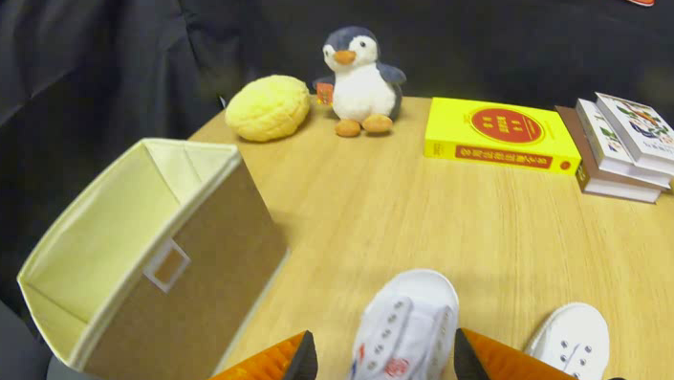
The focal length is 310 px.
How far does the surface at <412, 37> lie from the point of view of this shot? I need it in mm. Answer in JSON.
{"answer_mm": 658}
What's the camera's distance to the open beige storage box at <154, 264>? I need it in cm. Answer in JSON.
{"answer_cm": 20.3}
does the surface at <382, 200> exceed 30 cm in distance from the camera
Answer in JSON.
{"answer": true}
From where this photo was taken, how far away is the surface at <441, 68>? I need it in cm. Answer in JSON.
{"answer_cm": 68.1}
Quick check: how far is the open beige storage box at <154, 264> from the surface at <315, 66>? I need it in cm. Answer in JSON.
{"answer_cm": 81.8}
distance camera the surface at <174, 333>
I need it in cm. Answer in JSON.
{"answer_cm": 21.9}
